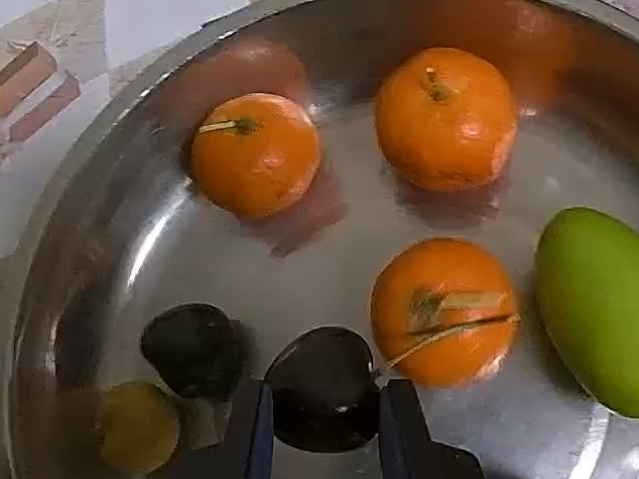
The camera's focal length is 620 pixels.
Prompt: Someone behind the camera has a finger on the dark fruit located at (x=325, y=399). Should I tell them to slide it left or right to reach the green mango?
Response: Right.

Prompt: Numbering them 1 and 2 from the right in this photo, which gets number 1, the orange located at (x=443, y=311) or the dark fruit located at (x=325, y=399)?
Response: The orange.

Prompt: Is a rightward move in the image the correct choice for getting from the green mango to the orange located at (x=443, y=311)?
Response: No.

